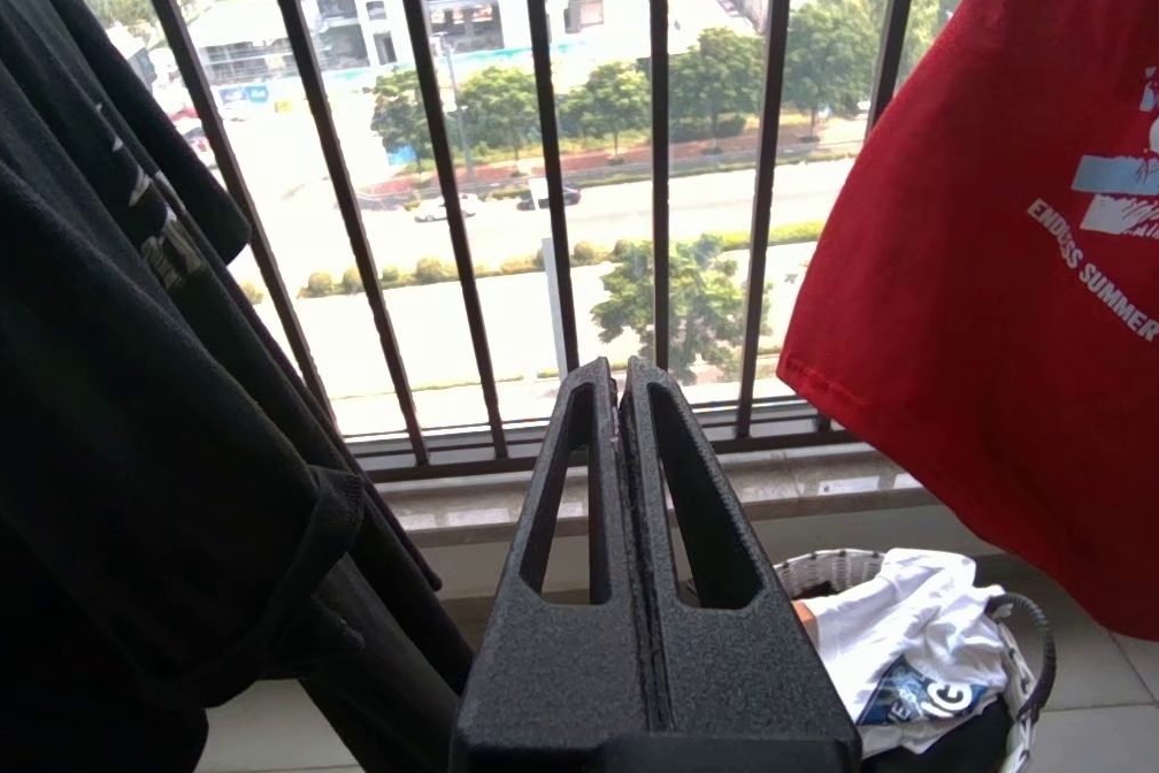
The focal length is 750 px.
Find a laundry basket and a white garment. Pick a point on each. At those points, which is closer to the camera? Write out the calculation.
Laundry basket: pixel (843, 567), depth ≈ 102.2 cm
White garment: pixel (910, 644), depth ≈ 90.5 cm
Comparison: 90.5 < 102.2
Answer: white garment
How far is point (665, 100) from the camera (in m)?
0.889
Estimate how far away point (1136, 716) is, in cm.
112.8
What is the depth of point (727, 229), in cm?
100.8
